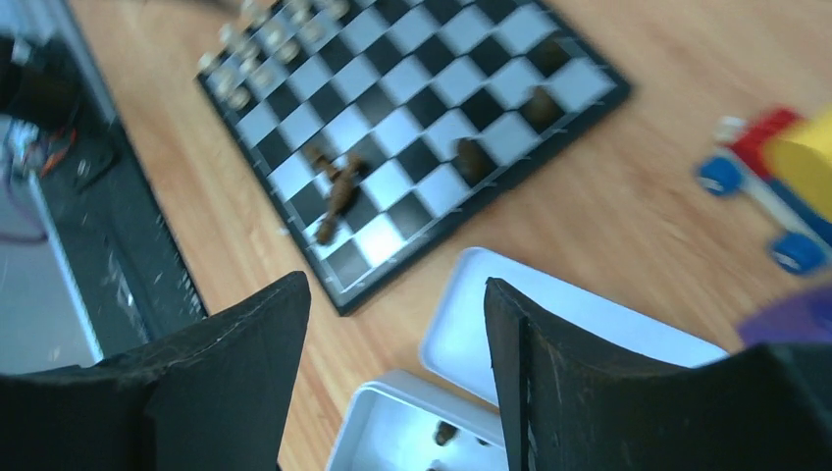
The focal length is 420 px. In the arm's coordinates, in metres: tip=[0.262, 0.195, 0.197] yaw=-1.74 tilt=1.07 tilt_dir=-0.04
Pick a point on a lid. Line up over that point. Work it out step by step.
Lid: at (454, 355)
Going straight down, the gripper lands at: (462, 296)
Gap right in the picture ≈ -0.007 m
Gap up in the picture ≈ -0.044 m
Picture right, in the arm's axes = (cos(yaw), sin(yaw)) = (cos(-1.74), sin(-1.74)) = (-0.168, -0.986)
Picture up, in the arm's axes = (-sin(yaw), cos(yaw)) = (0.986, -0.168)
Move = gap right × picture right + gap up × picture up = -0.007 × (-0.168, -0.986) + (-0.044) × (0.986, -0.168) = (-0.042, 0.014) m
New position = tip + move = (0.262, 0.195) + (-0.042, 0.014) = (0.220, 0.209) m
Length of the move = √((-0.042)² + 0.014²) = 0.044 m
Lined up before the move (within 0.02 m)? 0.044 ≥ 0.02, so no
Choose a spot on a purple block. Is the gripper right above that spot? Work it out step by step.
Purple block: at (796, 321)
Going straight down, the gripper lands at: (462, 296)
Gap right in the picture ≈ 0.199 m
Gap up in the picture ≈ -0.017 m
Picture right, in the arm's axes = (cos(yaw), sin(yaw)) = (cos(-1.74), sin(-1.74)) = (-0.168, -0.986)
Picture up, in the arm's axes = (-sin(yaw), cos(yaw)) = (0.986, -0.168)
Move = gap right × picture right + gap up × picture up = 0.199 × (-0.168, -0.986) + (-0.017) × (0.986, -0.168) = (-0.050, -0.193) m
New position = tip + move = (0.262, 0.195) + (-0.050, -0.193) = (0.212, 0.002) m
Length of the move = √((-0.050)² + (-0.193)²) = 0.199 m
Lined up (within 0.02 m)? 0.199 ≥ 0.02, so no
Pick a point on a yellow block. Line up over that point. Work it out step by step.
Yellow block: at (799, 149)
Going straight down, the gripper lands at: (462, 296)
Gap right in the picture ≈ 0.187 m
Gap up in the picture ≈ 0.071 m
Picture right, in the arm's axes = (cos(yaw), sin(yaw)) = (cos(-1.74), sin(-1.74)) = (-0.168, -0.986)
Picture up, in the arm's axes = (-sin(yaw), cos(yaw)) = (0.986, -0.168)
Move = gap right × picture right + gap up × picture up = 0.187 × (-0.168, -0.986) + 0.071 × (0.986, -0.168) = (0.039, -0.196) m
New position = tip + move = (0.262, 0.195) + (0.039, -0.196) = (0.301, -0.001) m
Length of the move = √(0.039² + (-0.196)²) = 0.200 m
Lined up before the move (within 0.02 m)? 0.200 ≥ 0.02, so no
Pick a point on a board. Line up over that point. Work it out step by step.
Board: at (414, 78)
Going straight down, the gripper lands at: (462, 296)
Gap right in the picture ≈ -0.032 m
Gap up in the picture ≈ 0.178 m
Picture right, in the arm's axes = (cos(yaw), sin(yaw)) = (cos(-1.74), sin(-1.74)) = (-0.168, -0.986)
Picture up, in the arm's axes = (-sin(yaw), cos(yaw)) = (0.986, -0.168)
Move = gap right × picture right + gap up × picture up = -0.032 × (-0.168, -0.986) + 0.178 × (0.986, -0.168) = (0.181, 0.002) m
New position = tip + move = (0.262, 0.195) + (0.181, 0.002) = (0.443, 0.197) m
Length of the move = √(0.181² + 0.002²) = 0.181 m
Lined up before the move (within 0.02 m)? 0.181 ≥ 0.02, so no
